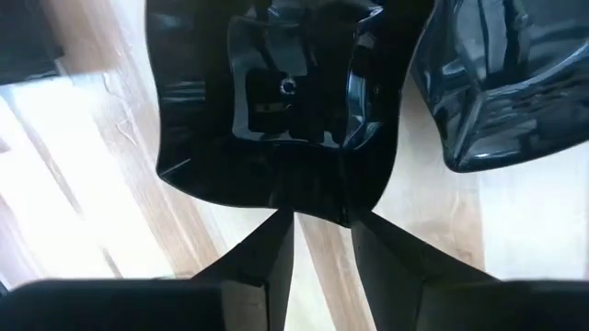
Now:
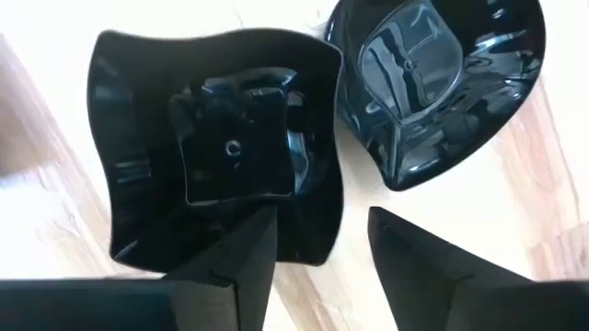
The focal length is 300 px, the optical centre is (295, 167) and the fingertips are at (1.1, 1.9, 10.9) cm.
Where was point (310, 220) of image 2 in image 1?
[353, 179]
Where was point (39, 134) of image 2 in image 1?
[105, 39]
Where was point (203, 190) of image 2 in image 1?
[251, 124]
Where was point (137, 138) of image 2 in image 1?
[191, 62]
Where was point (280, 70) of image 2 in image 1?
[363, 1]
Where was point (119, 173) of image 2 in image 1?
[172, 93]
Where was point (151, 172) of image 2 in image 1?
[205, 95]
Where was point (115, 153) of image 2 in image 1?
[168, 74]
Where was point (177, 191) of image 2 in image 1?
[226, 119]
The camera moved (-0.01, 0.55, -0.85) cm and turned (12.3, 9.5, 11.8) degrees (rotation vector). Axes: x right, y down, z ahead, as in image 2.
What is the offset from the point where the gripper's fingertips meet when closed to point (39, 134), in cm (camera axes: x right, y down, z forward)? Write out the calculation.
Same point in image 1: (105, 39)
Lens distortion: small
With the camera's turn undone = (105, 39) rotated by (-12.3, -9.5, -11.8) degrees = (22, 146)
Disparity in x = 22 - 39 = -17 px
Pixels from centre = 22 - 295 = -273 px
Depth = (focal length * move right - pixels from centre * move ahead) / disparity = (300 * (-0.01) - (-273) * (-0.85)) / (-17) = (-3 - 232.05) / (-17) = -235.05 / (-17) = 13.8 cm
Right of the camera ~ -12.0 cm
Down from the camera ~ -1.5 cm
From the fingertips = (right, down, depth) - fingertips = (-12.0, -1.5, 13.8) - (1.1, 1.9, 10.9) = (-13.1, -3.4, 2.9) cm
If I closed now, would that point be between the fingertips? no
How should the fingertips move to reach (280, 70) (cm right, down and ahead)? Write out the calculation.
Same point in image 1: (363, 1)
Lens distortion: small
With the camera's turn undone = (363, 1) rotated by (-12.3, -9.5, -11.8) degrees = (283, 74)
Disparity in y = 74 - 70 = 4 px, too small to triangulate
Estimated depth ~ 11.0 cm
Right of the camera = (x - centre x) * depth / focal length = (280 - 295) * 11.0 / 300 = -0.6 cm
Down from the camera = (y - centre y) * depth / focal length = (70 - 167) * 11.0 / 300 = -3.6 cm
From the fingertips = (right, down, depth) - fingertips = (-0.6, -3.6, 11.0) - (1.1, 1.9, 10.9) = (-1.7, -5.5, 0.1) cm
If I closed now, would that point be between the fingertips? no
